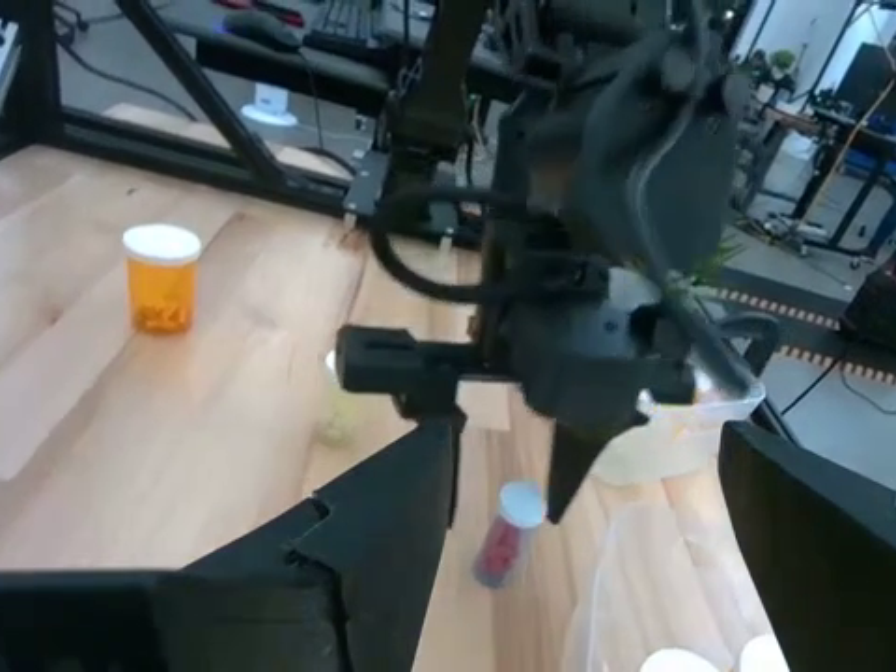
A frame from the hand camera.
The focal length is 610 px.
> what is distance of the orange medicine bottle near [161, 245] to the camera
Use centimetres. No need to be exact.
I'd say 39 centimetres.
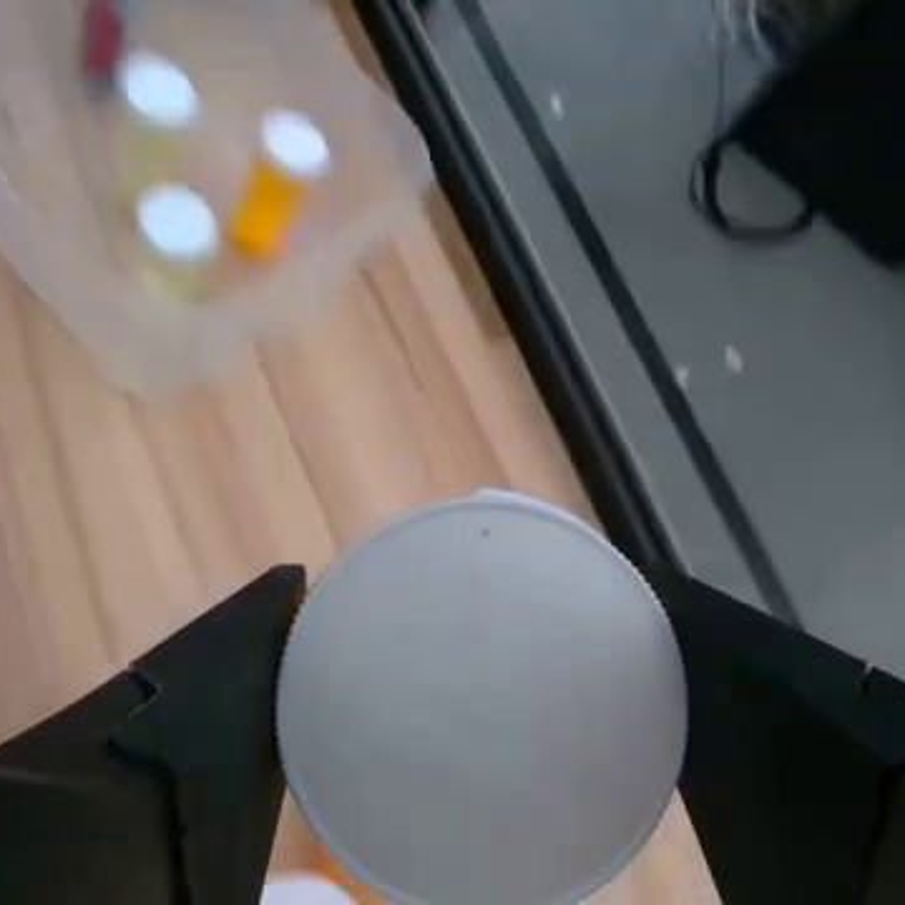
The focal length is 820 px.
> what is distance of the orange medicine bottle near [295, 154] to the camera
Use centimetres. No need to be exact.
I'd say 32 centimetres.
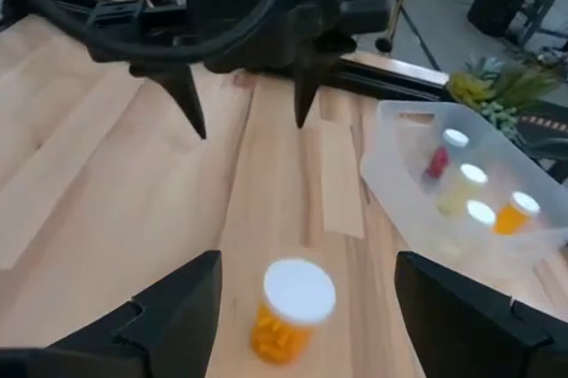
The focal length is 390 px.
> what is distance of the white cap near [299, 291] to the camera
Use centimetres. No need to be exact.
I'd say 23 centimetres.
